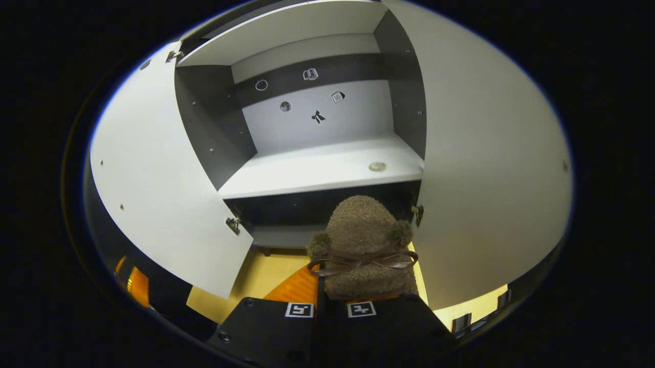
What's the z-distance of pixel (x=453, y=134) from the camera? 5.8in
how far between the brown fuzzy slipper at (x=361, y=240) and pixel (x=307, y=111) 19.2in
Along the viewing direction, how far away is the brown fuzzy slipper at (x=361, y=240)? 5.0in
What's farther from the viewpoint: pixel (x=375, y=208) or pixel (x=388, y=149)? pixel (x=388, y=149)
Work out which of pixel (x=390, y=239) and pixel (x=307, y=111) is closer to the camera. pixel (x=390, y=239)
I want to know how far pixel (x=329, y=99) is from the camera. 17.5in
What's the range from the camera to pixel (x=398, y=104)? 14.0in
Could you work out the distance between pixel (x=388, y=149) and pixel (x=329, y=99)? 10.2in
